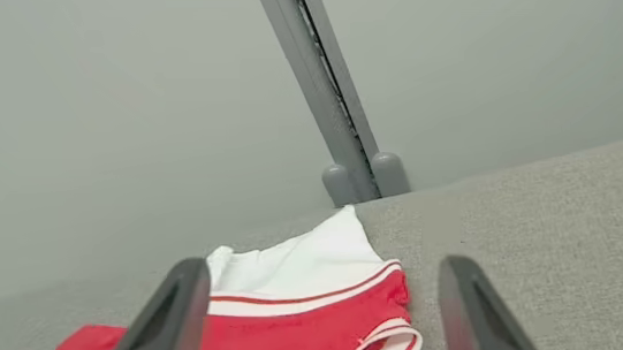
[request] Who's closer to the camera, the surface at (x=340, y=118) or the surface at (x=609, y=181)? Tell me briefly.
[reply] I'd say the surface at (x=609, y=181).
[request] what is distance of the surface at (x=615, y=198) to the camera
Report lengths in millimeters. Tell me briefly.
[reply] About 325 millimetres.
[request] Who's farther from the camera here, the surface at (x=517, y=62) or the surface at (x=557, y=333)? Tell me briefly.
[reply] The surface at (x=517, y=62).
[request] How far back from the surface at (x=571, y=311) is the surface at (x=443, y=150) along the optical axis (millimeters)? Tell me briefly.
[reply] It's 470 millimetres deeper.
[request] How far apart, point to point, are the surface at (x=615, y=198) and the surface at (x=609, y=181) (millimeters)? Tell me briefly.
[reply] Approximately 21 millimetres.
